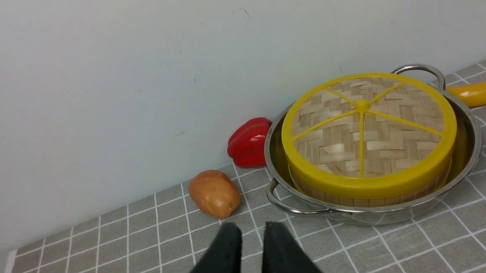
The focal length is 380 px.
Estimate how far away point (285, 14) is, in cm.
52.6
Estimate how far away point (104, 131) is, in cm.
55.0
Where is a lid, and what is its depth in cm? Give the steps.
Position in the image: (368, 138)
Edge pixels: (282, 135), (455, 135)
Size in the image = 455 - 282 = 173 px
Actual size ~ 21.1 cm
Depth = focal length * actual size / size in the image = 380 * 21.1 / 173 = 46.3 cm
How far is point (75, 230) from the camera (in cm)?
61.6
